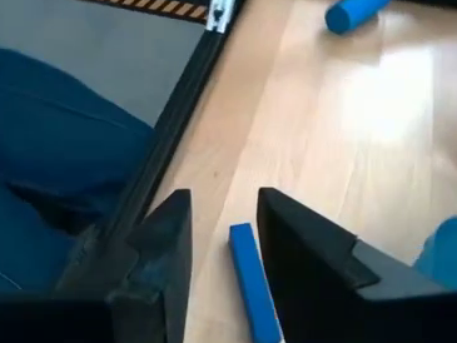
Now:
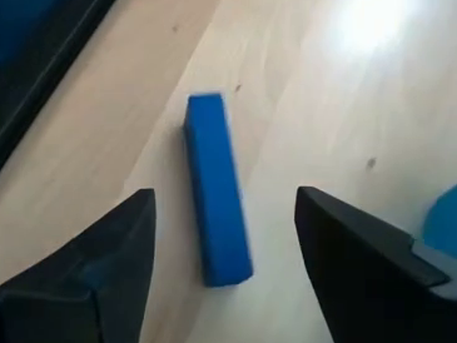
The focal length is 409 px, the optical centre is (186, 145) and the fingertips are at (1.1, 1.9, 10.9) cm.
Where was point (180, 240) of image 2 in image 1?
[235, 320]
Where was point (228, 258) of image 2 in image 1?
[264, 329]
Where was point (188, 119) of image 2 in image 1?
[230, 238]
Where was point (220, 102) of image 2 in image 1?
[250, 228]
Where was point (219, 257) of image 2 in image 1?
[259, 328]
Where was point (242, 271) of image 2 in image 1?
[274, 337]
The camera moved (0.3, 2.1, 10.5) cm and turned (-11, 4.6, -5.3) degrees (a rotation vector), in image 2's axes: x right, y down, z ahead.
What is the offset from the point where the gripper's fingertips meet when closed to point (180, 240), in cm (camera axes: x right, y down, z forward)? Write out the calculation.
Match in image 1: (235, 320)
Lens distortion: small
Corrected for the turn = (235, 320) rotated by (11, -4.6, 5.3) degrees = (188, 235)
Parallax in x = 188 - 180 = 8 px, too small to triangulate
Depth ≈ 16.0 cm
Right of the camera = (x - centre x) × depth / focal length = (180 - 186) × 16.0 / 409 = -0.2 cm
Down from the camera = (y - centre y) × depth / focal length = (240 - 145) × 16.0 / 409 = 3.7 cm
From the fingertips = (right, down, depth) - fingertips = (-0.2, 3.7, 16.0) - (1.1, 1.9, 10.9) = (-1.3, 1.8, 5.1) cm
Between the fingers? no
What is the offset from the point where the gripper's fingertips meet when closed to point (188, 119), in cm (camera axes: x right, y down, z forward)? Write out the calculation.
Match in image 1: (230, 238)
Lens distortion: small
Corrected for the turn = (230, 238) rotated by (11, -4.6, 5.3) degrees = (191, 160)
Parallax in y = 160 - 119 = 41 px
Pixels from centre = 160 - 145 = 15 px
Depth = (focal length × move down - pixels from centre × move ahead) / parallax = (409 × 2.1 - 15 × 10.5) / 41 = (858.9 - 157.5) / 41 = 701.4 / 41 = 17.1 cm
Right of the camera = (x - centre x) × depth / focal length = (188 - 186) × 17.1 / 409 = 0.1 cm
Down from the camera = (y - centre y) × depth / focal length = (119 - 145) × 17.1 / 409 = -1.1 cm
From the fingertips = (right, down, depth) - fingertips = (0.1, -1.1, 17.1) - (1.1, 1.9, 10.9) = (-1.0, -3.0, 6.2) cm
Between the fingers? no
